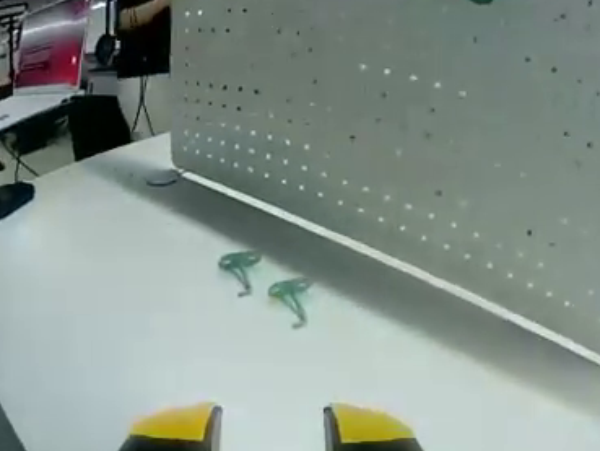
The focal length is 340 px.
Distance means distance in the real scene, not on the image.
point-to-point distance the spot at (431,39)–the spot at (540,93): 11.0 cm
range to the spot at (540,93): 23.3 cm
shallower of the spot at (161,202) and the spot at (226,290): the spot at (226,290)
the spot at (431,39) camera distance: 26.8 cm
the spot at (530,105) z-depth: 24.2 cm
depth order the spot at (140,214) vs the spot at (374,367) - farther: the spot at (140,214)
